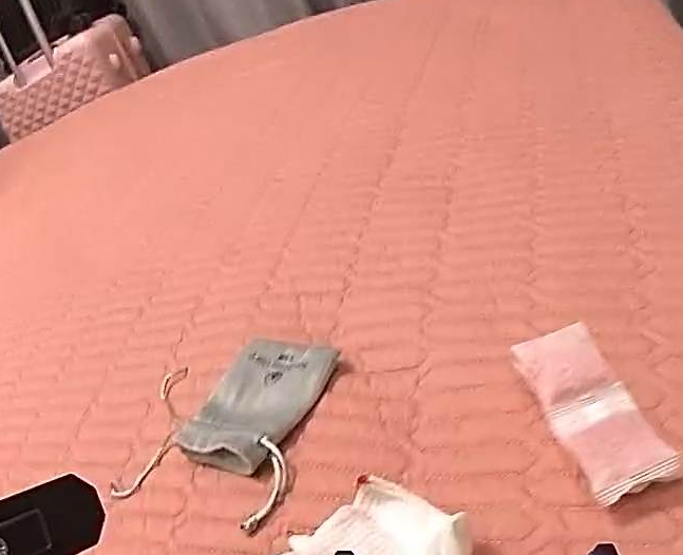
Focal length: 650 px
Q: Need depth of point 287,307 from the camera.
A: 458 millimetres
Q: In this picture, how far from the camera is point 553,11?
A: 849 millimetres
Q: Is the camera closer to point 428,420 than to point 279,283? Reply YES or NO.
A: YES
